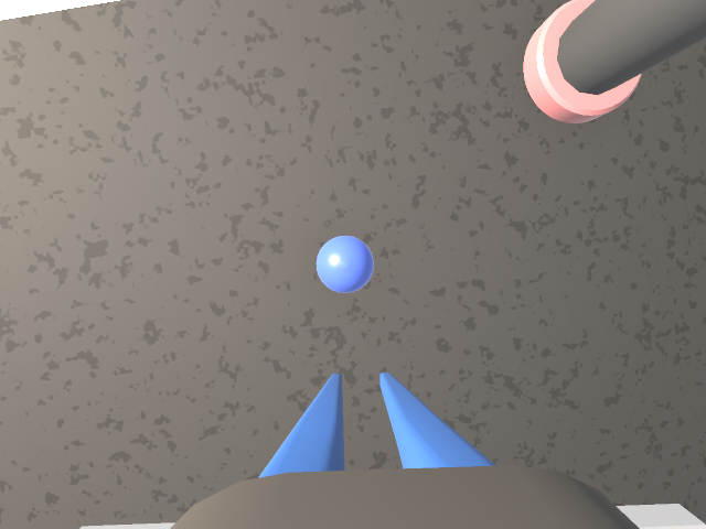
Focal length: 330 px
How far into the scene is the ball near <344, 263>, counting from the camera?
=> 224 mm
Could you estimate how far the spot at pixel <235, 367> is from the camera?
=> 264 mm
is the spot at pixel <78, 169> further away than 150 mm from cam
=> Yes
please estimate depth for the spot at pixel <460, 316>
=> 278 mm
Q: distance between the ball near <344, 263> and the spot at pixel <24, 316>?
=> 246 mm
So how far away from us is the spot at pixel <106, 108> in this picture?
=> 245 mm
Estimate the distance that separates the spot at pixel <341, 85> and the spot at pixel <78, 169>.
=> 208 mm
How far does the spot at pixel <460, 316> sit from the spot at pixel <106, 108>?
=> 319 mm
